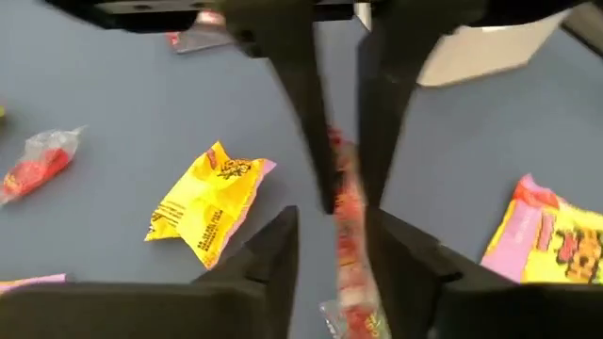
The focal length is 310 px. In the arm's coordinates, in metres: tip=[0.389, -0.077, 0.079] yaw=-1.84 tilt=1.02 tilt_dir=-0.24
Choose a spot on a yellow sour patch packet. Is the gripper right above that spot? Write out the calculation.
Yellow sour patch packet: at (200, 215)
Spot straight below the gripper: (331, 231)
Offset right in the picture ≈ -0.072 m
Offset up in the picture ≈ 0.035 m
Picture right, in the arm's axes = (cos(yaw), sin(yaw)) = (cos(-1.84), sin(-1.84)) = (-0.266, -0.964)
Picture up, in the arm's axes = (-sin(yaw), cos(yaw)) = (0.964, -0.266)
Move = offset right × picture right + offset up × picture up = -0.072 × (-0.266, -0.964) + 0.035 × (0.964, -0.266) = (0.053, 0.060) m
Goal = tip + move = (0.389, -0.077) + (0.053, 0.060) = (0.442, -0.017) m
Distance to move = √(0.053² + 0.060²) = 0.080 m
Lined up (within 0.02 m)? 0.080 ≥ 0.02, so no
